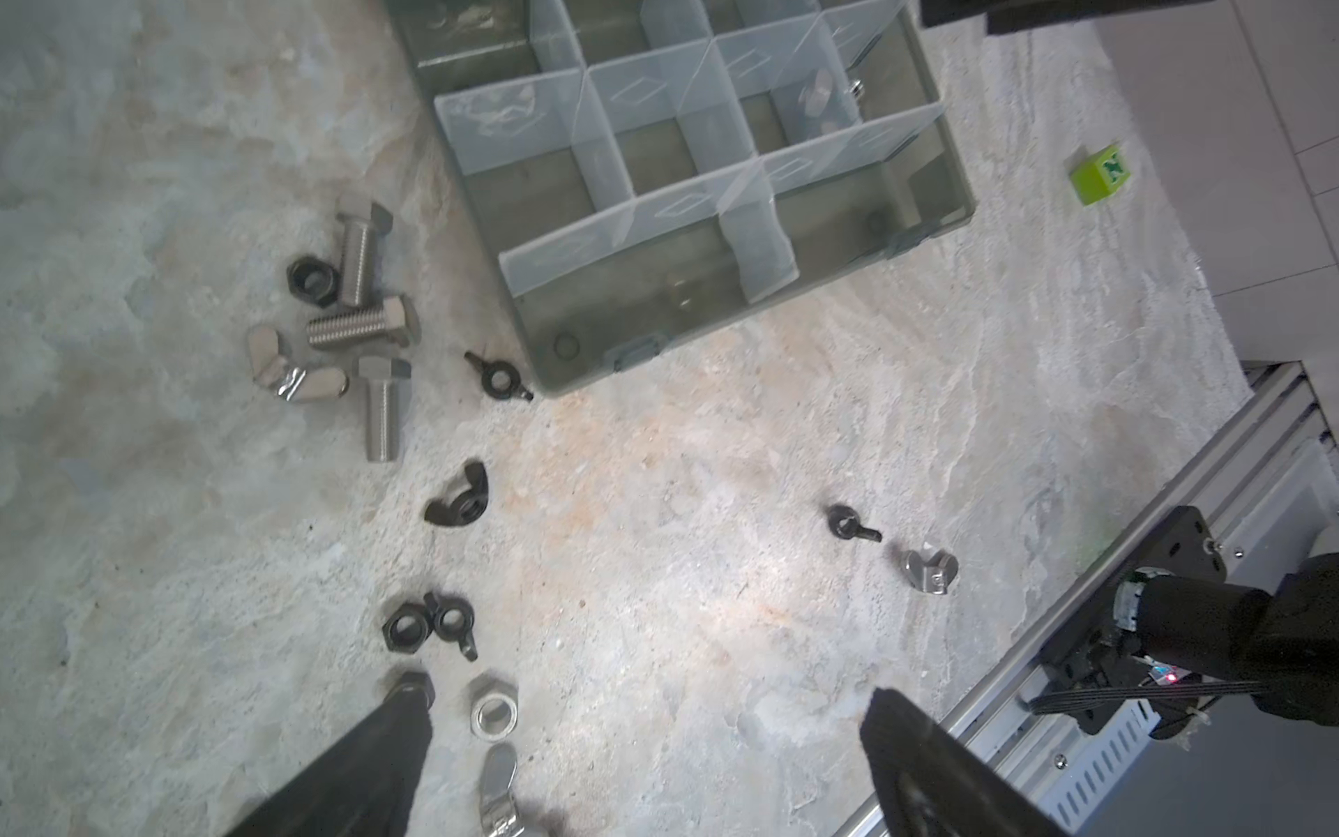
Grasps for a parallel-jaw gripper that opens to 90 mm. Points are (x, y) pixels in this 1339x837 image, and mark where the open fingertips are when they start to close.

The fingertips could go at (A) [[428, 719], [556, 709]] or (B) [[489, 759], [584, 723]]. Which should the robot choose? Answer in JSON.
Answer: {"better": "A", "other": "misses"}

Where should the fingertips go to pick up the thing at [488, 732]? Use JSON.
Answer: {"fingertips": [[448, 716], [537, 711]]}

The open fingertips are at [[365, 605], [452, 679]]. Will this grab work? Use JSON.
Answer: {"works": true}

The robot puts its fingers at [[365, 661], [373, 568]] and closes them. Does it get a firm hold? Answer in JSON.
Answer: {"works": false, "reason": "slips"}

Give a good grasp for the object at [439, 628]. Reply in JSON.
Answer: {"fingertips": [[414, 681], [450, 564]]}

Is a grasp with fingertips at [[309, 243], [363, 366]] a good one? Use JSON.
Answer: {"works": false, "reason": "blocked"}

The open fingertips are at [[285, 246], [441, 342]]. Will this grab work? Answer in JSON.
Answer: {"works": true}

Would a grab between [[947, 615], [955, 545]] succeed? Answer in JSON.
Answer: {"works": false, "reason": "slips"}

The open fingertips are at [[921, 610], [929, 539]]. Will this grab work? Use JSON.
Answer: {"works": true}

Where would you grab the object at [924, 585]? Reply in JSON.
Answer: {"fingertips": [[923, 607], [928, 543]]}

